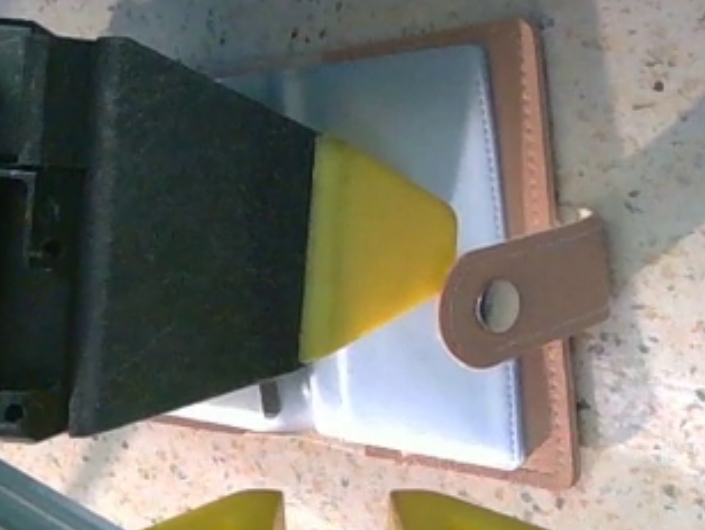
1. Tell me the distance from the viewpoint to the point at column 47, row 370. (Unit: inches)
Somewhere near 5.3 inches.
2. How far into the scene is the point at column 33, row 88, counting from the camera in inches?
5.1 inches, roughly.
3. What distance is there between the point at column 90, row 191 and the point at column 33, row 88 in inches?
That's roughly 0.7 inches.
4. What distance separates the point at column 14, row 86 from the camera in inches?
It's 5.2 inches away.
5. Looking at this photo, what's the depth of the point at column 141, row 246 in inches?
It's 5.1 inches away.
